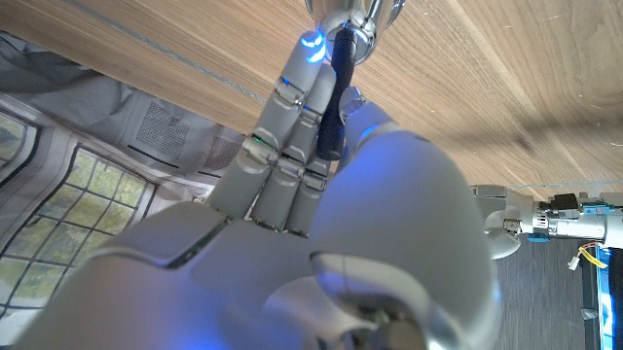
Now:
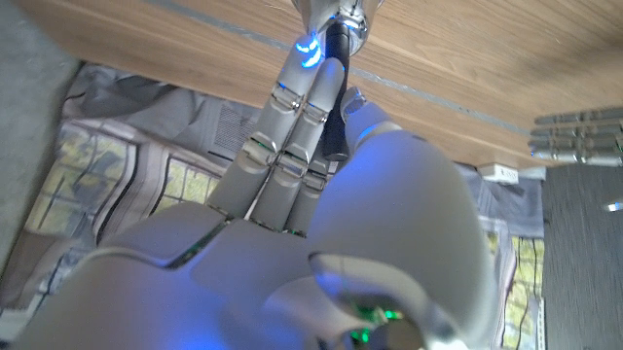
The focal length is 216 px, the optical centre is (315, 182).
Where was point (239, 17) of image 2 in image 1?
[161, 39]
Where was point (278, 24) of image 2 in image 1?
[198, 54]
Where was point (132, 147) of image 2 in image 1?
[33, 128]
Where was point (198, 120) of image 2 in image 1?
[121, 111]
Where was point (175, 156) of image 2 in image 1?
[85, 145]
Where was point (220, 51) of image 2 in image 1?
[145, 58]
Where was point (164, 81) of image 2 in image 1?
[87, 66]
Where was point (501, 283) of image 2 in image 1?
hidden
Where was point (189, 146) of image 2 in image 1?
[106, 137]
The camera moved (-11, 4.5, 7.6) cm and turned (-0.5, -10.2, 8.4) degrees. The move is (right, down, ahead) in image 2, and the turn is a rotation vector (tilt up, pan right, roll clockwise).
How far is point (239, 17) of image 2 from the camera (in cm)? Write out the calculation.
Match in image 1: (161, 39)
Lens distortion: small, but non-square pixels can throw off triangulation
Depth by eye: about 34.8 cm
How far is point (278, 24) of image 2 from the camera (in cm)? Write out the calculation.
Match in image 1: (198, 54)
Lens distortion: small, but non-square pixels can throw off triangulation
Depth by eye: about 35.3 cm
